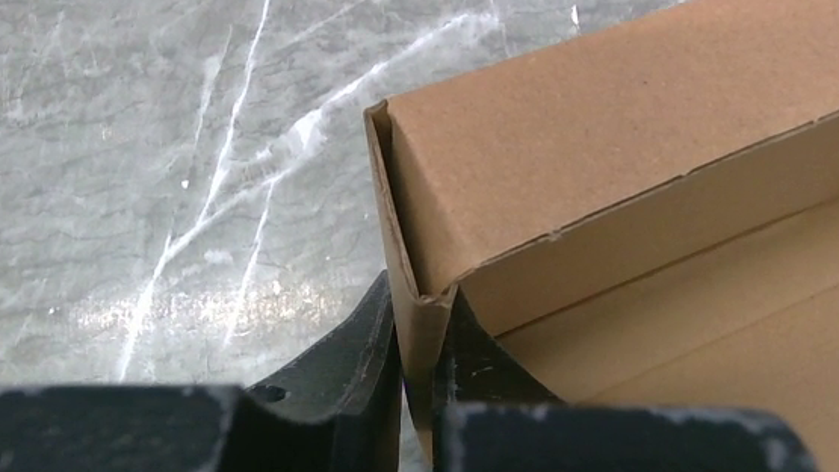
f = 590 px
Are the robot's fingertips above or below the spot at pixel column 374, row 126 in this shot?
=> below
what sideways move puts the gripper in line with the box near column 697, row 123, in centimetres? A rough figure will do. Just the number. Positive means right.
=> 5
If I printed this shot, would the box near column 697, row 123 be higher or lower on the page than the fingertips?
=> higher
